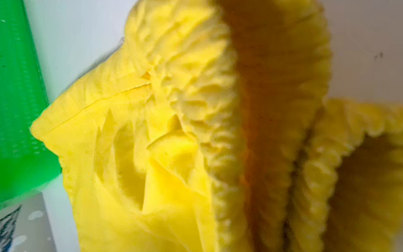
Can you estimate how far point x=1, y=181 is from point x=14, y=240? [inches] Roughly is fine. 14
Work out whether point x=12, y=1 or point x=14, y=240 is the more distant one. point x=14, y=240
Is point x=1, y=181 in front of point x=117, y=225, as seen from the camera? No
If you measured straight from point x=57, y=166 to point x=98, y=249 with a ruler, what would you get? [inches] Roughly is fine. 12
